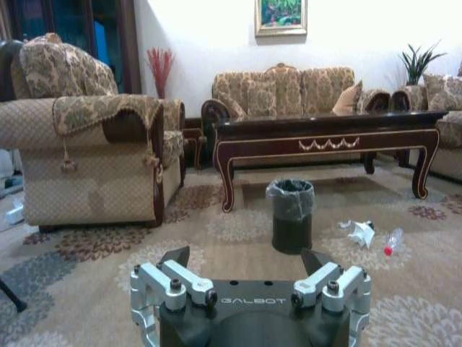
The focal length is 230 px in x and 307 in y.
Measured across, the bin comes to 0.20 m.
Depth comparison of the bin and the table: the farther is the table.
The actual distance between the table and the bin is close to 0.72 m.
